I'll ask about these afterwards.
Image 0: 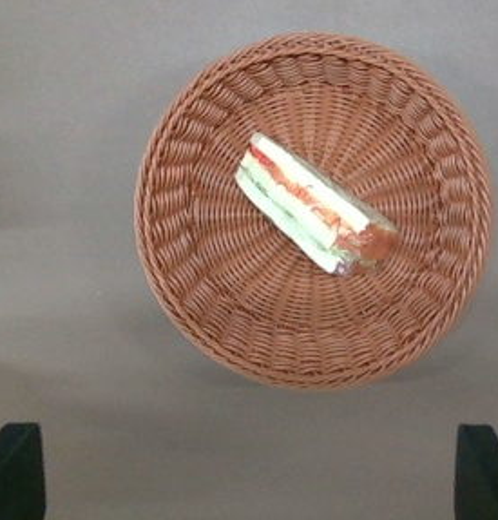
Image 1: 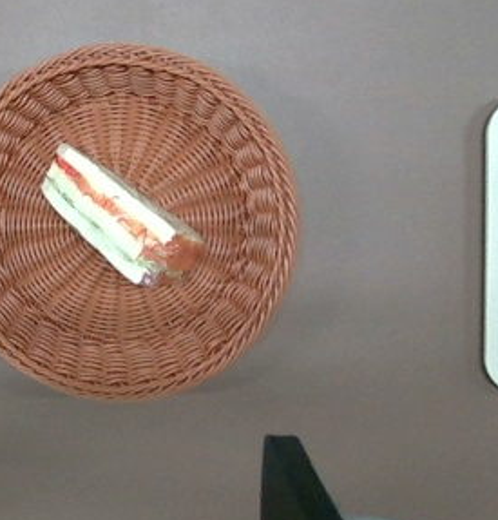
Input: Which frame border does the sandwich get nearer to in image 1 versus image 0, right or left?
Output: left
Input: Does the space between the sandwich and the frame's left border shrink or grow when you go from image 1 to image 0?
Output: grow
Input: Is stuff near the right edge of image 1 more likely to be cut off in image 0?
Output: yes
